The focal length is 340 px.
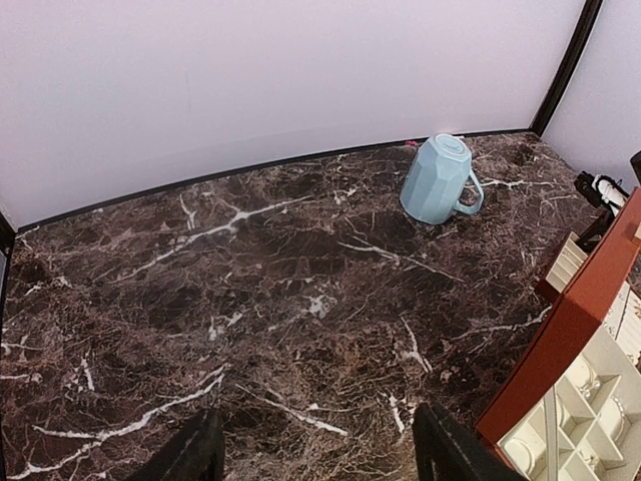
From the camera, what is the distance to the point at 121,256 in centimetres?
38.9

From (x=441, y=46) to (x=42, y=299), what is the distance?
70.0 centimetres

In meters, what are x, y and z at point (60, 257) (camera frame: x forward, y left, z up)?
(0.376, 0.337, -0.020)

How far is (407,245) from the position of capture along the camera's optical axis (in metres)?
0.44

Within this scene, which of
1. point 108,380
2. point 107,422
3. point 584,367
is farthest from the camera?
point 584,367

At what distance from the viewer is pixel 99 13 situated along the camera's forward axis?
0.28 m

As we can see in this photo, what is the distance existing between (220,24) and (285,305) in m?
0.34

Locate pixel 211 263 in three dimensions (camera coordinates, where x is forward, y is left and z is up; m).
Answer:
(0.396, 0.119, -0.025)

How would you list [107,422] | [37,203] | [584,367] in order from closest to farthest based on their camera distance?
1. [107,422]
2. [584,367]
3. [37,203]

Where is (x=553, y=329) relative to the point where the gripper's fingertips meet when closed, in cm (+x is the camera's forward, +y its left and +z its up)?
(6.3, -13.3, 0.5)

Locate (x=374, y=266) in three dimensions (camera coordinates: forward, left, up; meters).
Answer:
(0.414, -0.075, -0.029)

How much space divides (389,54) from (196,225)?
38.3 centimetres

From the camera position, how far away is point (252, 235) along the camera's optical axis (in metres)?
0.43

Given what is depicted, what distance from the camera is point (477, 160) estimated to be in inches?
23.20

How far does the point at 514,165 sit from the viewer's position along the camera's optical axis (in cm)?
60.0

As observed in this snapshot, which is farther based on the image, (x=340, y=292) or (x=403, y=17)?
(x=403, y=17)

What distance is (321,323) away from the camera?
1.182 feet

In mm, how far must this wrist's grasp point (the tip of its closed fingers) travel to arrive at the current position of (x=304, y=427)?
229

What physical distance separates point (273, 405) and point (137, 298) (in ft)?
0.64

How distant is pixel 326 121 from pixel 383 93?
10.9 centimetres

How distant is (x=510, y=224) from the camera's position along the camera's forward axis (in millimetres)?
487

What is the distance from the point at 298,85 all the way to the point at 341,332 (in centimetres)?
34.1

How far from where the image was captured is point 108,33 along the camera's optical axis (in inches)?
11.77

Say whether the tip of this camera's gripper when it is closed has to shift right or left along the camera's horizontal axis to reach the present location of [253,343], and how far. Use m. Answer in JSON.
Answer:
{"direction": "left", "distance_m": 0.062}

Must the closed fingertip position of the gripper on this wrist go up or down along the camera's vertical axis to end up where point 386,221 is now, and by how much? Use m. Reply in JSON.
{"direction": "up", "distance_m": 0.081}

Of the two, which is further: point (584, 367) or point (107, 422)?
point (584, 367)

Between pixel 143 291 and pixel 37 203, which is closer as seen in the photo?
pixel 143 291
